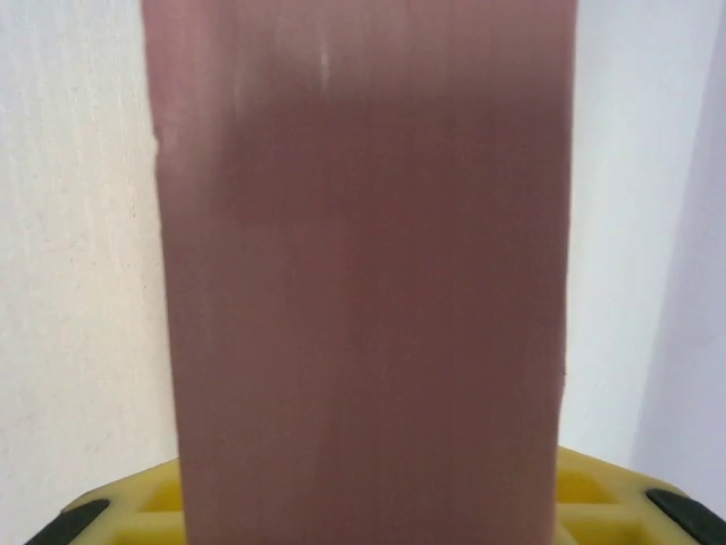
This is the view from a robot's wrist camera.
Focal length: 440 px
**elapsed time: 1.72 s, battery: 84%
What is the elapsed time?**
1.72 s

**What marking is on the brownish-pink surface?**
Faint streaks running lengthwise

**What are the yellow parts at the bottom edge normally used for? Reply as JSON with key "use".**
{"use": "gripping and holding objects"}

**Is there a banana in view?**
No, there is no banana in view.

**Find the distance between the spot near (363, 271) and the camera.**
~5.2 centimetres

